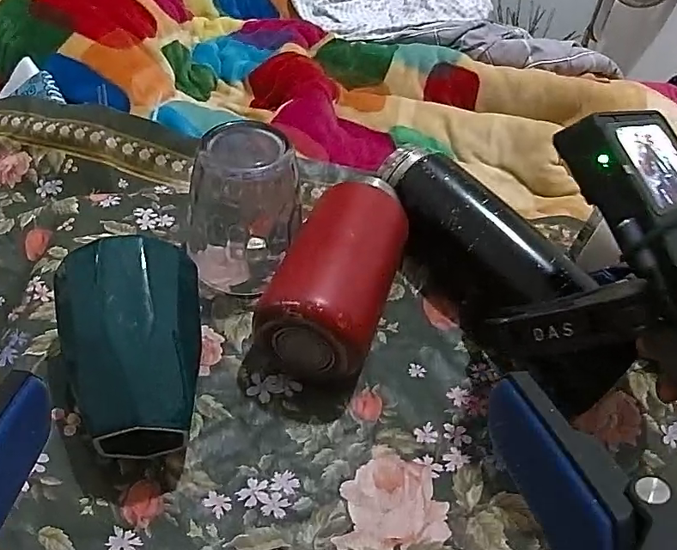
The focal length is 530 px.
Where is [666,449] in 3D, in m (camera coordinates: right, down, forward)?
(0.224, 0.121, 0.294)

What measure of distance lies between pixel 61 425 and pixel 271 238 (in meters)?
0.153

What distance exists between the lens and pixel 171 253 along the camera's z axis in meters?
0.240

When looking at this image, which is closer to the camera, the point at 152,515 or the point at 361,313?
the point at 152,515

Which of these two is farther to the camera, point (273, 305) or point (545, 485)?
point (273, 305)

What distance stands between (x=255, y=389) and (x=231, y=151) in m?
0.129

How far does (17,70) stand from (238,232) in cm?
46.1

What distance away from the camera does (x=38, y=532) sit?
0.621 ft

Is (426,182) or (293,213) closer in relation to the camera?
(293,213)

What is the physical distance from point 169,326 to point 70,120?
0.373 m

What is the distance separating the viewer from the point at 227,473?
236mm

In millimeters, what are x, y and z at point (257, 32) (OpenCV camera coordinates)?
(-125, -392, 786)

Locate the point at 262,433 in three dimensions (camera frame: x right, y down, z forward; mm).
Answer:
(-36, 80, 255)

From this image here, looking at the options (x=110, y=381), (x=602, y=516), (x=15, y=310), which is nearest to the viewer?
(x=602, y=516)

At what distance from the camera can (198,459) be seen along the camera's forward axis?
23.7cm

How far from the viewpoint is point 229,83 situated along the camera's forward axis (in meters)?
0.713

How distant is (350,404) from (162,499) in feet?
0.356

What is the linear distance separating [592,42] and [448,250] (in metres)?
1.973

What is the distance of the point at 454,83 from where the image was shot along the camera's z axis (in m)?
0.763

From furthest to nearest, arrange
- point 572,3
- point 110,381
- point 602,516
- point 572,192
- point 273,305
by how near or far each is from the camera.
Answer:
point 572,3 > point 572,192 > point 273,305 > point 110,381 > point 602,516

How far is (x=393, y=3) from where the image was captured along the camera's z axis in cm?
97.4

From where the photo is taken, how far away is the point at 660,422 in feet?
1.015

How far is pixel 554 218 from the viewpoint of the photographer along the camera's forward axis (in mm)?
593
